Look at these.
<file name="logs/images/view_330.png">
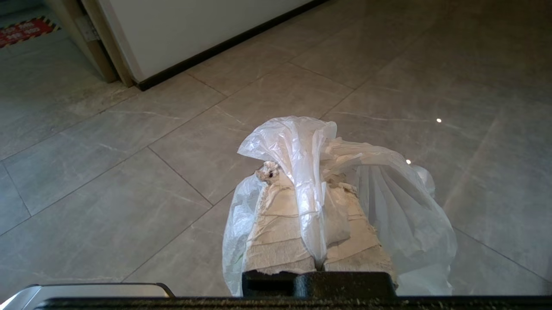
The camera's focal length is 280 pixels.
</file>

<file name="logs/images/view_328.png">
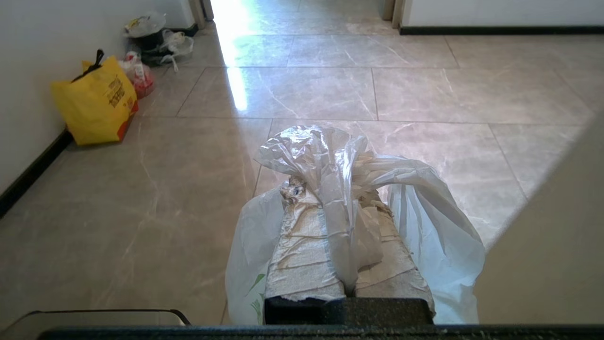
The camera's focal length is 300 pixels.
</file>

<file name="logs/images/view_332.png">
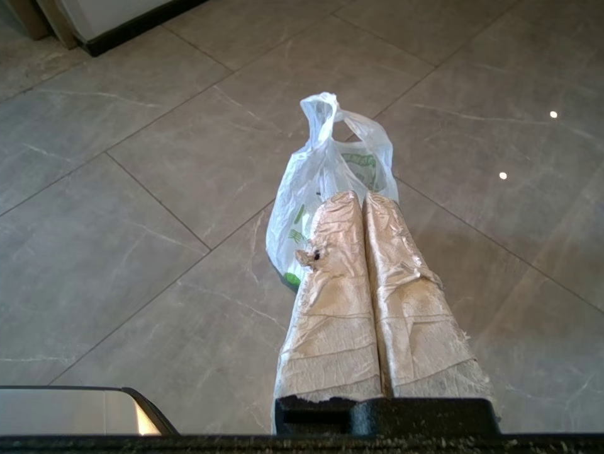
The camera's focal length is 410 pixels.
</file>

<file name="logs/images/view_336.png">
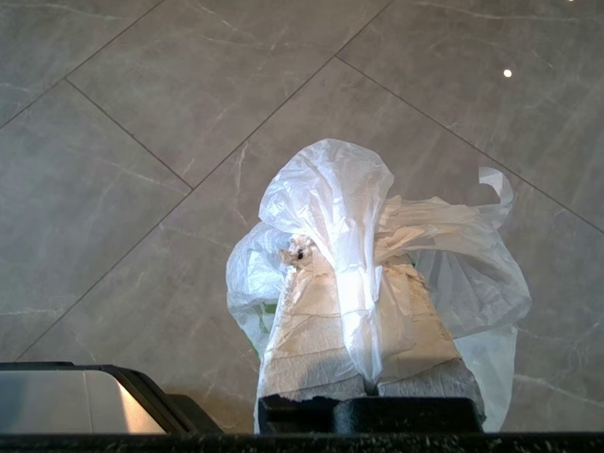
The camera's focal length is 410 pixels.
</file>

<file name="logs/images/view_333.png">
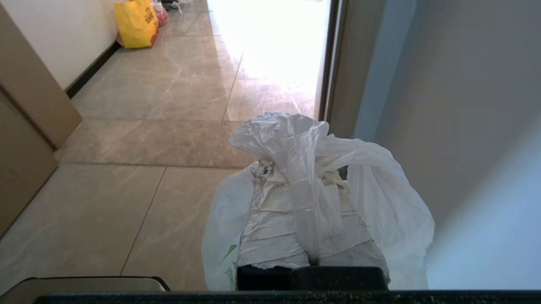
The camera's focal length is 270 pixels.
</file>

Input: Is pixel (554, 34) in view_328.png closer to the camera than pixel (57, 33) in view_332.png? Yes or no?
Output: No.
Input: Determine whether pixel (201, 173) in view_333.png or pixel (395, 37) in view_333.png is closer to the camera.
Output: pixel (395, 37) in view_333.png
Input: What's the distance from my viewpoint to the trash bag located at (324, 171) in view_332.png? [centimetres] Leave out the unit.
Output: 58.1
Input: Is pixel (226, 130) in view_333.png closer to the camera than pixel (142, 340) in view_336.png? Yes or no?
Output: No.
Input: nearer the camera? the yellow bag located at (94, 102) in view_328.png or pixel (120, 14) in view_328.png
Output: yellow bag located at (94, 102) in view_328.png
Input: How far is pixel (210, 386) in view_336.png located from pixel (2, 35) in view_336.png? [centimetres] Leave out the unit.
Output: 93.8
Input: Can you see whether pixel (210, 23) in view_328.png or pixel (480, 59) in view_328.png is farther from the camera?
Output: pixel (210, 23) in view_328.png
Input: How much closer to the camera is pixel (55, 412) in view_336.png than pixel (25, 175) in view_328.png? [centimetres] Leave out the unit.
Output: 63.5
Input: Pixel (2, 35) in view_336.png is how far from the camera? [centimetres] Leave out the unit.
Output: 95.1
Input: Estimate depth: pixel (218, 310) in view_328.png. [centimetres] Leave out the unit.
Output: 73.5
